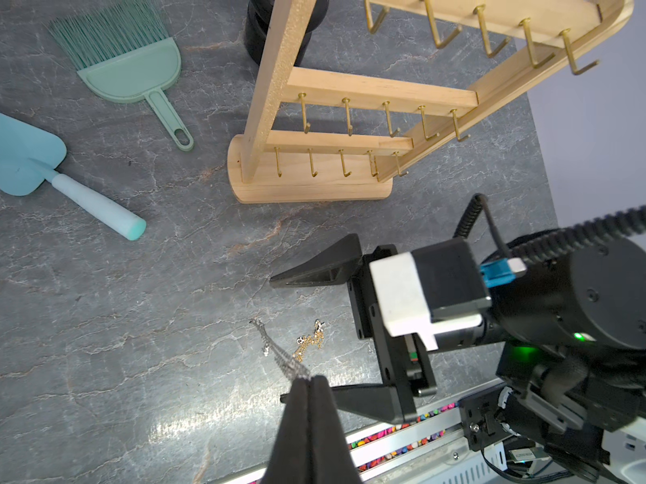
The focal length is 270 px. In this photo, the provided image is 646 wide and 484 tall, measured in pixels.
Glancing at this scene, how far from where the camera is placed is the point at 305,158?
389 mm

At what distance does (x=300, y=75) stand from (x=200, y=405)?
0.338 m

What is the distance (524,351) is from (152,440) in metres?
0.361

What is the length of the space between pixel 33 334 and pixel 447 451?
54.8 cm

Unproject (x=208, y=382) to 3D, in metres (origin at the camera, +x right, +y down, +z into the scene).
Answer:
(-0.136, 0.156, 0.313)

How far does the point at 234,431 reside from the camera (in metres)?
0.317

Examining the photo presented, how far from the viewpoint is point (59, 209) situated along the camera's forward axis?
10.96 inches

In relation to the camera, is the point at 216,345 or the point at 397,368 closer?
the point at 397,368

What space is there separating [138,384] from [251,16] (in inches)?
17.45

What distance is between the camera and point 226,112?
36.7 cm

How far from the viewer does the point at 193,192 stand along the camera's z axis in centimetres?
33.6

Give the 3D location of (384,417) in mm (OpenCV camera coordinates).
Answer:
(35, 95, 161)

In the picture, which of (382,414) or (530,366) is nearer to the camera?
(382,414)

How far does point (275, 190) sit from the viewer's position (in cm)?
36.6

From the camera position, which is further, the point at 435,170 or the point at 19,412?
the point at 435,170

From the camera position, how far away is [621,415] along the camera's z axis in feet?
0.592

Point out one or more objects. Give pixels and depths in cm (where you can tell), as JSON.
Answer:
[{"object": "jewelry display stand", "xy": [275, 83], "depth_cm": 18.8}, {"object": "green brush", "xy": [134, 71], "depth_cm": 32.1}, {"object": "blue trowel", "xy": [11, 154], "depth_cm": 26.2}, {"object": "silver necklace", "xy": [280, 351]}]

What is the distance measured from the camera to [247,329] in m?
0.338
